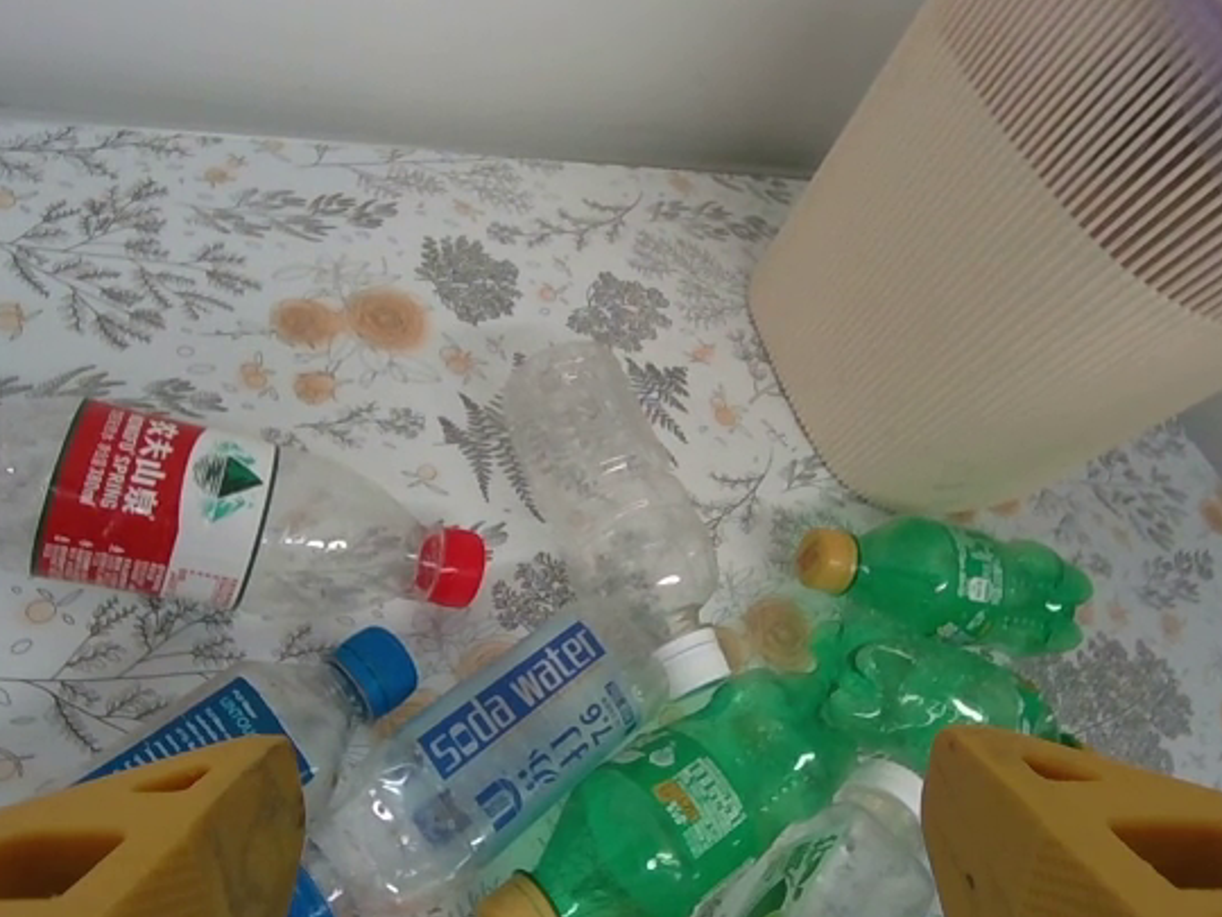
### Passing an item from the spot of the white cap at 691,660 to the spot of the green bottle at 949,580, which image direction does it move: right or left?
Right

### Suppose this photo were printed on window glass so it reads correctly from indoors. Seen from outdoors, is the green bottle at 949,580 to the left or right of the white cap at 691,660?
Left

